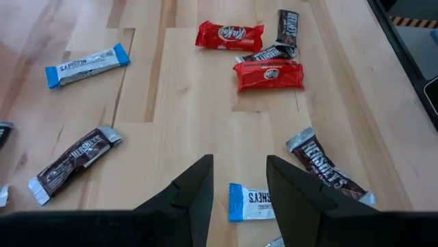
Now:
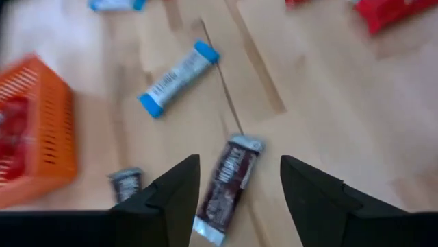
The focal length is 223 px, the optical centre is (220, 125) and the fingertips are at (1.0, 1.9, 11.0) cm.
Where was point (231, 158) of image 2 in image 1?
[90, 141]
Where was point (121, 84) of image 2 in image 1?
[40, 51]
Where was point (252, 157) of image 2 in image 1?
[106, 146]
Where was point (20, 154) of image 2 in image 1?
out of view
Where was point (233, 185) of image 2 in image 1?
[78, 161]
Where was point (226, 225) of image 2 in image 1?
[57, 190]
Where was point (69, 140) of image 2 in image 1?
out of view
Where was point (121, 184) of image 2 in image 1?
out of view
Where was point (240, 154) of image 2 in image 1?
[98, 140]
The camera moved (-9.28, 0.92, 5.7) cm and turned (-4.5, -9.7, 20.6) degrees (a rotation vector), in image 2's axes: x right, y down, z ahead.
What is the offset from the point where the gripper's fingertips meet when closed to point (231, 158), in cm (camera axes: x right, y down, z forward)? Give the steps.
Same point in image 1: (90, 141)
Lens distortion: small
With the camera's turn undone = (90, 141) rotated by (4.5, 9.7, -20.6) degrees = (146, 158)
Disparity in x = 146 - 231 = -85 px
Pixels from centre = 146 - 220 = -74 px
Depth = (focal length * move right - pixels from centre * move ahead) / disparity = (223 * (-9.28) - (-74) * 5.7) / (-85) = (-2069.44 - (-421.8)) / (-85) = -1647.64 / (-85) = 19.4 cm
Right of the camera = (x - centre x) * depth / focal length = (231 - 220) * 19.4 / 223 = 1.0 cm
Down from the camera = (y - centre y) * depth / focal length = (158 - 125) * 19.4 / 223 = 2.9 cm
From the fingertips = (right, down, depth) - fingertips = (1.0, 2.9, 19.4) - (1.0, 1.9, 11.0) = (0.0, 1.0, 8.4) cm
Between the fingers? no
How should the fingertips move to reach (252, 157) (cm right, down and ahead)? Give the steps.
Same point in image 1: (106, 146)
Lens distortion: small
With the camera's turn undone = (106, 146) rotated by (4.5, 9.7, -20.6) degrees = (161, 157)
Disparity in x = 161 - 252 = -91 px
Pixels from centre = 161 - 220 = -59 px
Depth = (focal length * move right - pixels from centre * move ahead) / disparity = (223 * (-9.28) - (-59) * 5.7) / (-91) = (-2069.44 - (-336.3)) / (-91) = -1733.14 / (-91) = 19.0 cm
Right of the camera = (x - centre x) * depth / focal length = (252 - 220) * 19.0 / 223 = 2.7 cm
Down from the camera = (y - centre y) * depth / focal length = (157 - 125) * 19.0 / 223 = 2.7 cm
From the fingertips = (right, down, depth) - fingertips = (2.7, 2.7, 19.0) - (1.0, 1.9, 11.0) = (1.7, 0.8, 8.0) cm
Between the fingers? no
